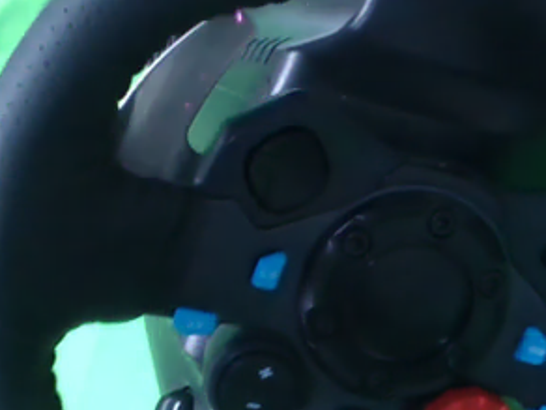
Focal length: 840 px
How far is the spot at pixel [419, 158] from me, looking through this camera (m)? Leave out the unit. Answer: 0.268
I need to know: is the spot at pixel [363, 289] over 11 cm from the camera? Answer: Yes.
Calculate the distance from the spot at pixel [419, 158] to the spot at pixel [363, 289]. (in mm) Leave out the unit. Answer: 45
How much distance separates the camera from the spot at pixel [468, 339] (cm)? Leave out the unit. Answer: 27.5
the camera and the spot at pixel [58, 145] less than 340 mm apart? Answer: Yes.
